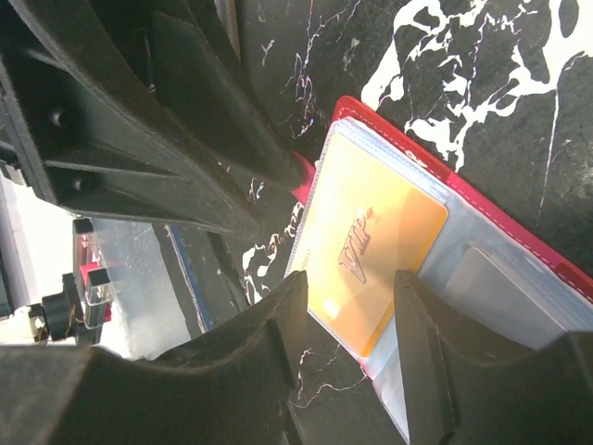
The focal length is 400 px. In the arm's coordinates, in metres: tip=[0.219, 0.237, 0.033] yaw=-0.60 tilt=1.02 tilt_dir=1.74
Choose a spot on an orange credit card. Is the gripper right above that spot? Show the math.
Orange credit card: at (370, 241)
Going straight down, the gripper lands at: (378, 269)
Offset right in the image ≈ -0.005 m
Offset up in the image ≈ 0.011 m
Image right, in the arm's axes = (cos(yaw), sin(yaw)) = (cos(-0.60), sin(-0.60)) = (0.825, -0.565)
Image up, in the arm's axes = (-sin(yaw), cos(yaw)) = (0.565, 0.825)
Move = offset right · image right + offset up · image up = -0.005 · (0.825, -0.565) + 0.011 · (0.565, 0.825) = (0.002, 0.012) m
New position = tip + move = (0.219, 0.237) + (0.002, 0.012) = (0.221, 0.249) m
Length of the move = √(0.002² + 0.012²) = 0.012 m
Lined up (within 0.02 m)? 0.012 < 0.02, so yes
